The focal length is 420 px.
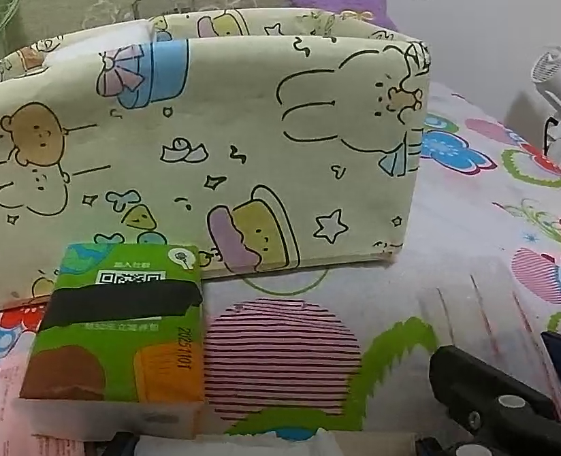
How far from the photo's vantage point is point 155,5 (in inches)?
17.17

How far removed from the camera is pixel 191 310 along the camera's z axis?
0.410ft

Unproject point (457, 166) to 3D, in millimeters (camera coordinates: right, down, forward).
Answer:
(124, -49, 279)

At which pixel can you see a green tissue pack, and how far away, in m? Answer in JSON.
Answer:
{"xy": [118, 335], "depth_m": 0.109}

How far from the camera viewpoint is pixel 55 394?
90 mm

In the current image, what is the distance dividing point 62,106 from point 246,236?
8.2 cm

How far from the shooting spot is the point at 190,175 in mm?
141

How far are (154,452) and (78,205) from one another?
0.089m

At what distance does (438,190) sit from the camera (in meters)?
0.244

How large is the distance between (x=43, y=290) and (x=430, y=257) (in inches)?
6.82

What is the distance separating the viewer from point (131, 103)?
4.76 inches

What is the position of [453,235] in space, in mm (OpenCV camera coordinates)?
(89, 1, 205)

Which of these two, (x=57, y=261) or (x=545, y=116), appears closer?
(x=57, y=261)

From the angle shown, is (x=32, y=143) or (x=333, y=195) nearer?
(x=32, y=143)

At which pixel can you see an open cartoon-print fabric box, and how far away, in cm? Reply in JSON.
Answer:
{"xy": [165, 160], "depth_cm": 13.5}

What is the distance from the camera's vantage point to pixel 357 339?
0.148 meters

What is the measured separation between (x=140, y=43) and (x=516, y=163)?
28.1 centimetres

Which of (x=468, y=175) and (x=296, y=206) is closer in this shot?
(x=296, y=206)

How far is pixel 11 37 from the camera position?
510mm
